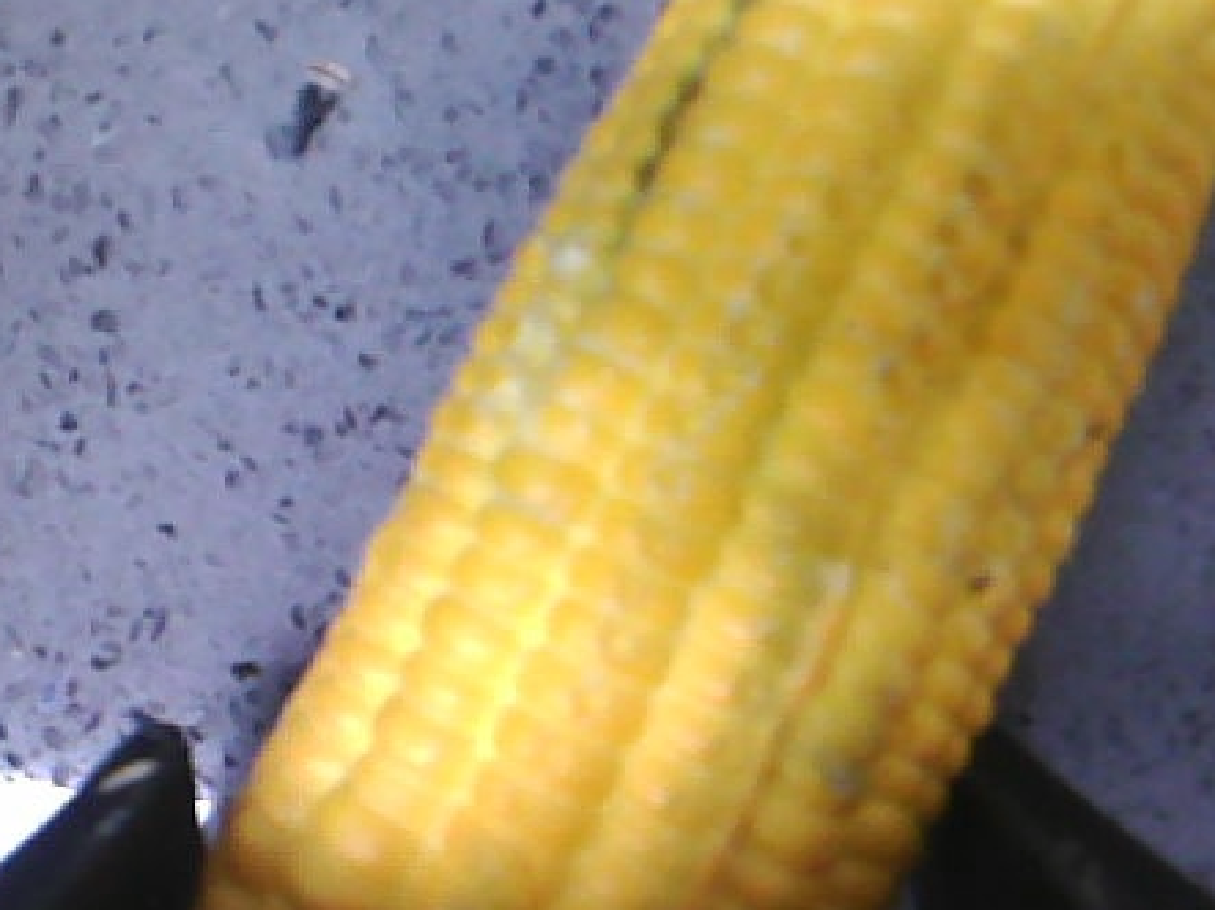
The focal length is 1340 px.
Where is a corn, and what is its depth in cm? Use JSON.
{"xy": [612, 752], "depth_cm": 8.6}
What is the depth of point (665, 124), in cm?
9.6
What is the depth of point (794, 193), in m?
0.09
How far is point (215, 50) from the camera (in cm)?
14.5
